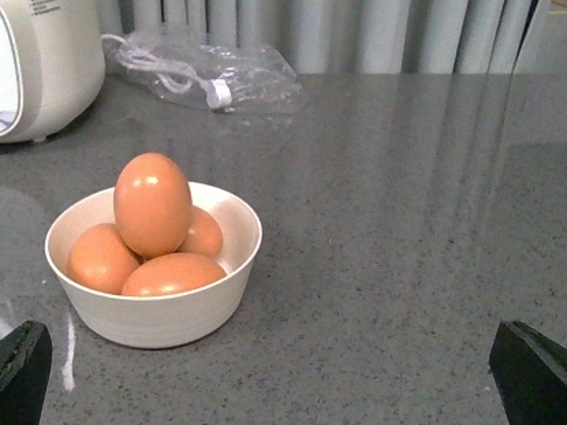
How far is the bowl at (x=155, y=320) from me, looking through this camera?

26.2 centimeters.

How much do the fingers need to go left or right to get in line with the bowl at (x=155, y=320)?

3.8 centimeters left.

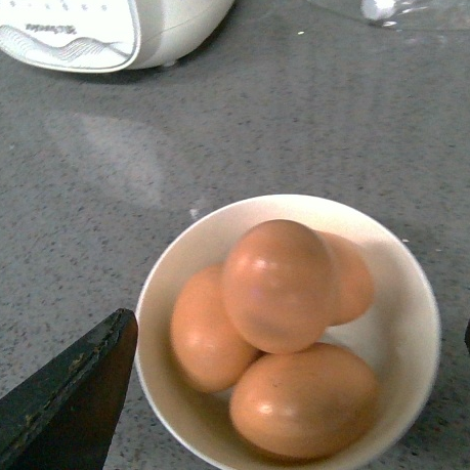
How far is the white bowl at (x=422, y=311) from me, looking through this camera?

15.6 centimeters.

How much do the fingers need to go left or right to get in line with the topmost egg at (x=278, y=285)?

0.2 centimeters left.

